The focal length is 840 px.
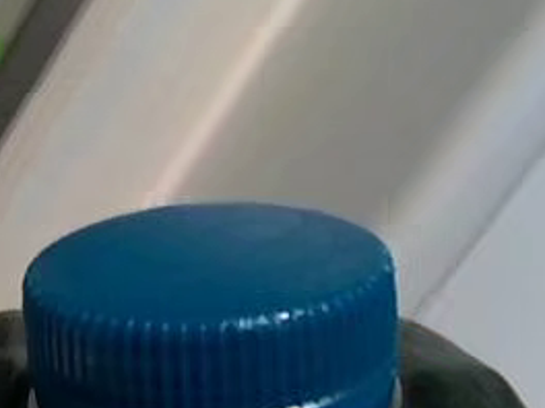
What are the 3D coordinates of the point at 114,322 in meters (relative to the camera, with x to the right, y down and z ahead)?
(-0.012, 0.009, 0.060)

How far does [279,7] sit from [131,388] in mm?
132

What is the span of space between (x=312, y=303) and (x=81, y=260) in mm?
22

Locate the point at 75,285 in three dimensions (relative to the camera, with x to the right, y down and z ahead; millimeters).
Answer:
(-16, 7, 67)

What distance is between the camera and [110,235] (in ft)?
0.26

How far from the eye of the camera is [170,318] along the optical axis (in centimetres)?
6.0

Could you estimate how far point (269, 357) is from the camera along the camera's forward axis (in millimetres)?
61

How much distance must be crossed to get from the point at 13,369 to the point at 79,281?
0.52 inches

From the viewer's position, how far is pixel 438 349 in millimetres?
83

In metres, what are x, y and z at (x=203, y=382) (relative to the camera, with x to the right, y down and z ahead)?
(-0.005, 0.013, 0.060)

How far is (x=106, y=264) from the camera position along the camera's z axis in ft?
0.23

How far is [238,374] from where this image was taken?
60mm

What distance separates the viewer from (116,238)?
7.8 centimetres

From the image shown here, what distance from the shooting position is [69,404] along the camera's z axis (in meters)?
0.06

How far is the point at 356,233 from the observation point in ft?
0.26
